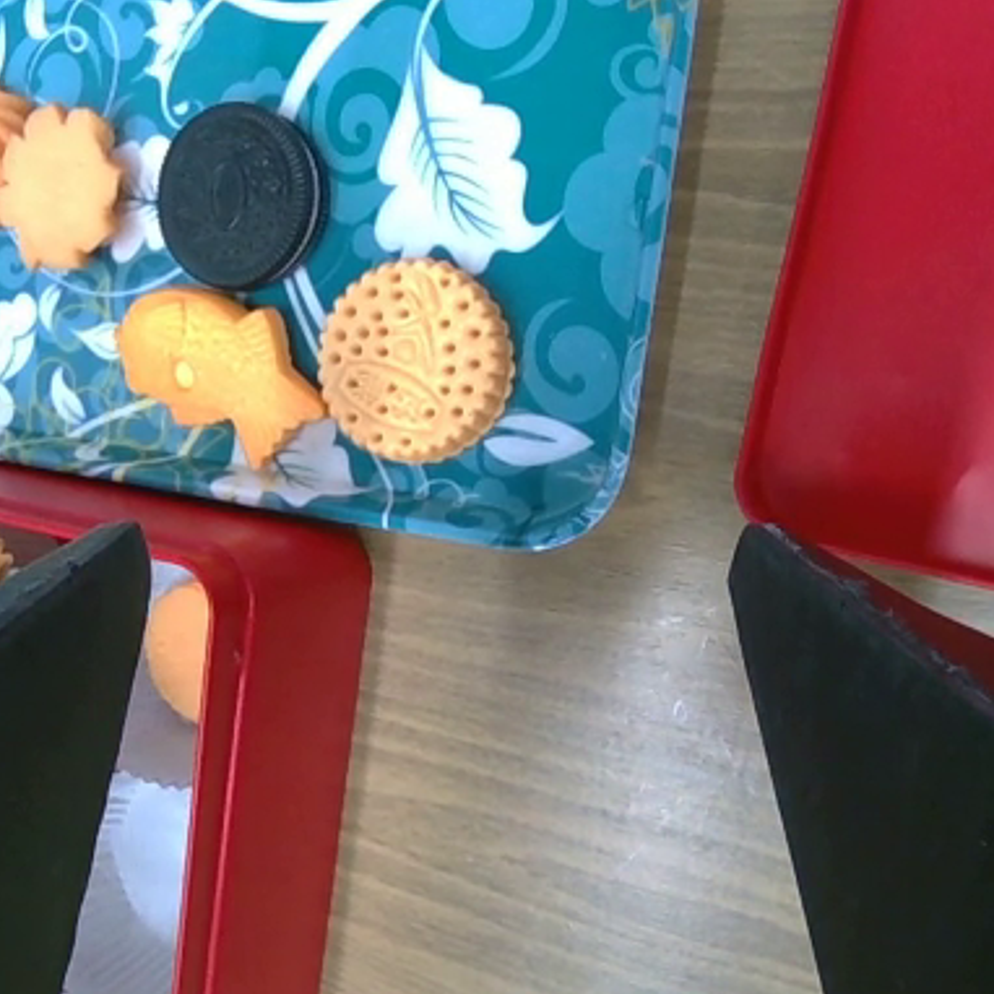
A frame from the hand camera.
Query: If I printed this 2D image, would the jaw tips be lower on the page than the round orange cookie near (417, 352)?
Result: Yes.
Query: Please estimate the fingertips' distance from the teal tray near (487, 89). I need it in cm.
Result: The gap is 15.2 cm.
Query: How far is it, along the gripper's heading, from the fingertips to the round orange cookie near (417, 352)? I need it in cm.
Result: Around 10.2 cm to go.
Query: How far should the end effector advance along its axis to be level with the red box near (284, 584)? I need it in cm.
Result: 5.5 cm.
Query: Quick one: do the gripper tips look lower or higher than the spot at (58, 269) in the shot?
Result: The gripper tips are lower in the shot.
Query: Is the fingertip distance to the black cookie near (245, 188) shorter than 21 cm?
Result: Yes
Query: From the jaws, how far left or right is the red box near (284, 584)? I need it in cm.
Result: Roughly 3.2 cm left for the red box near (284, 584).
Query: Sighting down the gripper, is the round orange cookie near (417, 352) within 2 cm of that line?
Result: No
